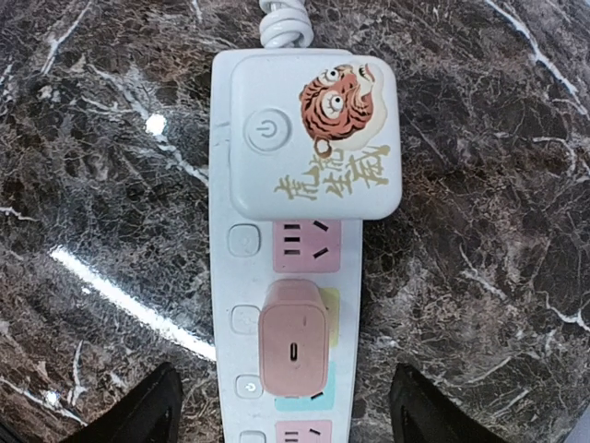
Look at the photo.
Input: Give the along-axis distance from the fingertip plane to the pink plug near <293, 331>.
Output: 0.025 m
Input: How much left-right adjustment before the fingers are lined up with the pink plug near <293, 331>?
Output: Right 0.002 m
